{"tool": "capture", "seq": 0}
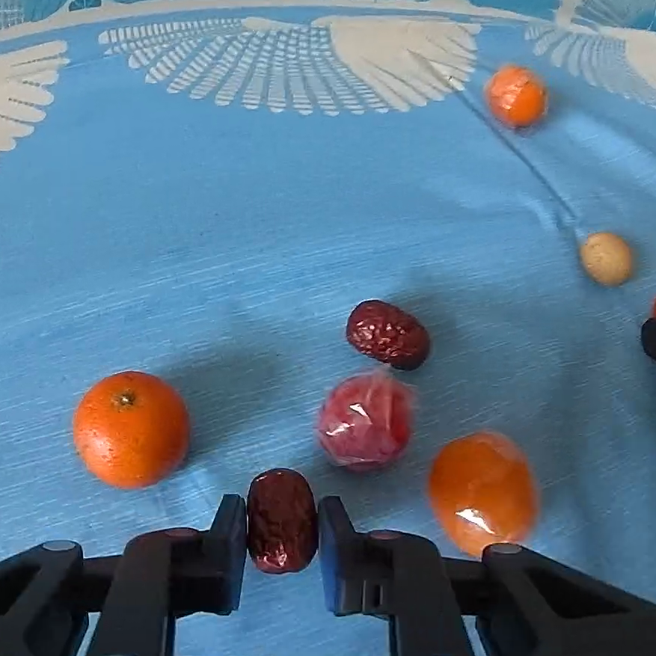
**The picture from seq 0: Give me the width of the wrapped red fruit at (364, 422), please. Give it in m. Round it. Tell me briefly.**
Maybe 0.03 m.

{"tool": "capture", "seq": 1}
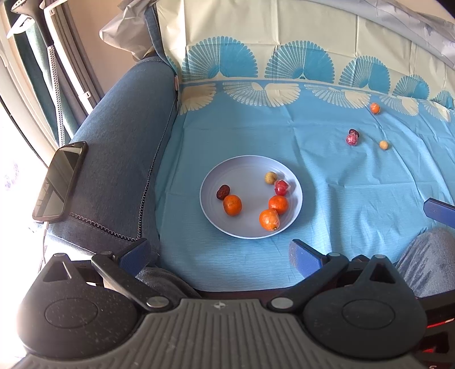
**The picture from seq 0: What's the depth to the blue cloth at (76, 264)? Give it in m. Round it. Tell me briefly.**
Roughly 0.22 m.

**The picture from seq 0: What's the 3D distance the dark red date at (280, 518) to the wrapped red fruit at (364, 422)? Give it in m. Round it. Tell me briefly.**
0.05 m

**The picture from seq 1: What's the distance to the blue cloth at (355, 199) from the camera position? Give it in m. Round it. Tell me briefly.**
0.39 m.

